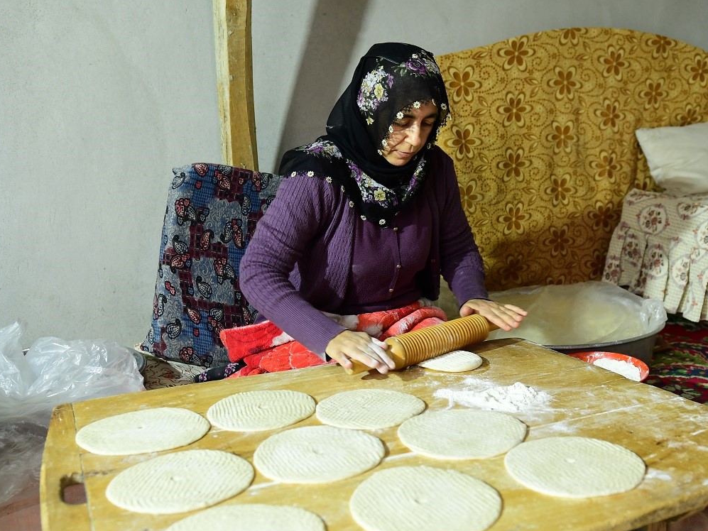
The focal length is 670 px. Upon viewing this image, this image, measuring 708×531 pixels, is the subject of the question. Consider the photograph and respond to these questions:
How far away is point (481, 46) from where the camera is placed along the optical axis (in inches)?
111

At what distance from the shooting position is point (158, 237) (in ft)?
7.96

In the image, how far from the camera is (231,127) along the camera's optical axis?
2318mm

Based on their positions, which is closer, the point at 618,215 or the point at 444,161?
the point at 444,161

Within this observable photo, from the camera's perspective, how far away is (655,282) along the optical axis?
3025 mm

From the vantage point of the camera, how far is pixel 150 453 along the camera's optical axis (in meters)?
1.10

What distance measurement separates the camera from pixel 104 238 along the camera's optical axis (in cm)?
235

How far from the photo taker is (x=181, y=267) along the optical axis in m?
2.03

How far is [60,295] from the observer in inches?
91.7

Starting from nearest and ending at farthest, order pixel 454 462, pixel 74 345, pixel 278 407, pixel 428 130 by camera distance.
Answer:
pixel 454 462
pixel 278 407
pixel 428 130
pixel 74 345

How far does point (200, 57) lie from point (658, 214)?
2076 mm

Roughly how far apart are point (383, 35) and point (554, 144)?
923mm

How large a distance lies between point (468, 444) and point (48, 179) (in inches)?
68.8

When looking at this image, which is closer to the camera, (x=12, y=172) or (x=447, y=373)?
(x=447, y=373)

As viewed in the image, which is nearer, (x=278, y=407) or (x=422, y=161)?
(x=278, y=407)

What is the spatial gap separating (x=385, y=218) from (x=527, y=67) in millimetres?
1485

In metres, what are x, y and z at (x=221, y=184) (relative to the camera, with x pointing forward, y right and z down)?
(2.10, -0.41, -0.25)

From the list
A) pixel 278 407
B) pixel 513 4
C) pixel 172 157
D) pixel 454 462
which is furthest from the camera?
pixel 513 4

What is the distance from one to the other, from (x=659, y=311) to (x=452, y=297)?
0.75 metres

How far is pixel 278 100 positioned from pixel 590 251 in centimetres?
168

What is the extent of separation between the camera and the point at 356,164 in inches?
68.8

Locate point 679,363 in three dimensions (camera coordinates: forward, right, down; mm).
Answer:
(2577, 1278, 385)

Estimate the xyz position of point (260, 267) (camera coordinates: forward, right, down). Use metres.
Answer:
(1.62, -0.22, 0.01)
